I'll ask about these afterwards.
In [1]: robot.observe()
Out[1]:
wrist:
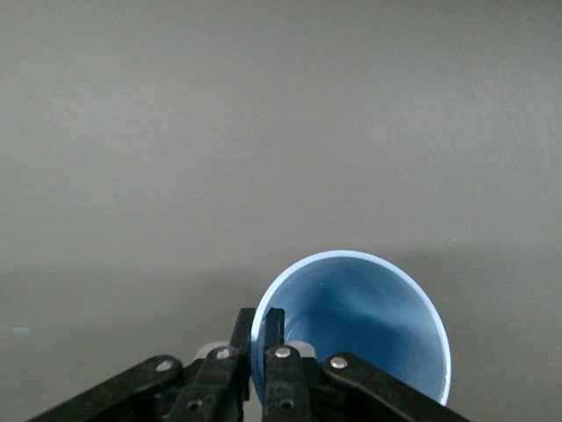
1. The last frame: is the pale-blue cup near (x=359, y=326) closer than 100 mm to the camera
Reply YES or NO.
NO
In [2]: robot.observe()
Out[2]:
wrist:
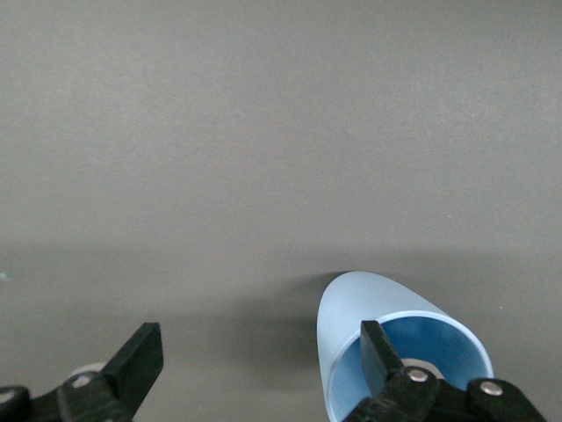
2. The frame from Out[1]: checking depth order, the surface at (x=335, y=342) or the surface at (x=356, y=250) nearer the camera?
the surface at (x=335, y=342)
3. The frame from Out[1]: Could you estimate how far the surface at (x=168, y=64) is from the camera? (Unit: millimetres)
252 mm
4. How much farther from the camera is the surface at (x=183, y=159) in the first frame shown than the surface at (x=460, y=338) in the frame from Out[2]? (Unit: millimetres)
80 mm
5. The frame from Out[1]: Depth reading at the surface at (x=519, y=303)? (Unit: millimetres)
273 mm
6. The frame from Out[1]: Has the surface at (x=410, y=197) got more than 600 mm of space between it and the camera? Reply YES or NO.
NO
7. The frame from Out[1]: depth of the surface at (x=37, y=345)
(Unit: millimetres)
259 mm
